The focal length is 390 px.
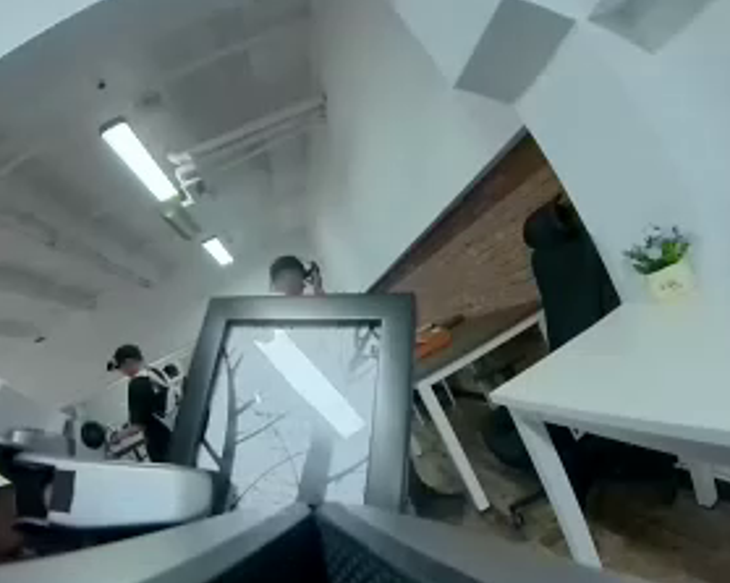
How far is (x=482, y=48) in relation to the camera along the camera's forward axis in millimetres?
1053

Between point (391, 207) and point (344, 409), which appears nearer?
point (344, 409)

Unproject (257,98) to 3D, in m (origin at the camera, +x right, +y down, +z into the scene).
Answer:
(-0.871, -1.637, 3.088)

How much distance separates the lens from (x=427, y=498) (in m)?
2.12

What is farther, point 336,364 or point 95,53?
point 95,53

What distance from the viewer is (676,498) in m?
1.09

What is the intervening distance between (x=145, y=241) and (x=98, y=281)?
101.9 centimetres

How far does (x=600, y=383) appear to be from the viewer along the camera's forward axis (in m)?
0.68

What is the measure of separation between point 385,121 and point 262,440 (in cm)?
242.4

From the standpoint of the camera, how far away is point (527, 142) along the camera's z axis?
154.7cm

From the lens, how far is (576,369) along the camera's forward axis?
2.665 ft

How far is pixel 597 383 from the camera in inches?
27.06

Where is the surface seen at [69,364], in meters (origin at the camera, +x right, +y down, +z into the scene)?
(-4.079, 0.977, 4.560)

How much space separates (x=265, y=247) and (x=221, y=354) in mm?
5808

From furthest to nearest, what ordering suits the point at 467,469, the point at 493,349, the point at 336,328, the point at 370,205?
the point at 370,205, the point at 493,349, the point at 467,469, the point at 336,328

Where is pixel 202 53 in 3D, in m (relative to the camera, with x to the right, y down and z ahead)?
(-1.054, -1.624, 2.334)

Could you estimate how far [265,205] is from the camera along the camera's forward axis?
4.98m

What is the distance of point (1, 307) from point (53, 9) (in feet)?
15.47

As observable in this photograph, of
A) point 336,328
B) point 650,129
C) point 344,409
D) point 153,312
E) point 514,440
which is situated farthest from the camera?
point 153,312

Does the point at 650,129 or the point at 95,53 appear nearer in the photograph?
the point at 650,129

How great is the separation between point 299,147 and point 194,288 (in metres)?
2.80

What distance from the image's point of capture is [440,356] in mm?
2101

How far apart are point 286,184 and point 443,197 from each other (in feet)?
9.95
